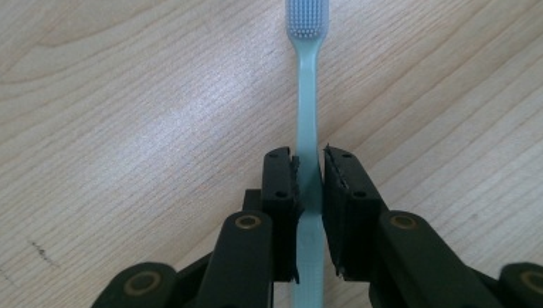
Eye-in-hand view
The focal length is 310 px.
Operator: what depth is the spot at <155, 247> at
In centimetres, please. Round it. Don't use digits.
Robot: fourteen centimetres
Operator: what depth is the spot at <389, 149> at
In centimetres, please. Round it. Don't use digits.
Robot: thirteen centimetres
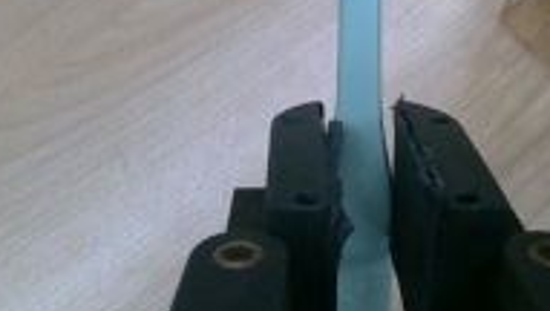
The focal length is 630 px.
Operator: what depth is the spot at <84, 139> at
In centimetres, please. Round it. Don't use digits.
Robot: twenty-one centimetres
Operator: what depth is the spot at <260, 56> at
In centimetres, please. Round it. Don't use digits.
Robot: twenty-one centimetres
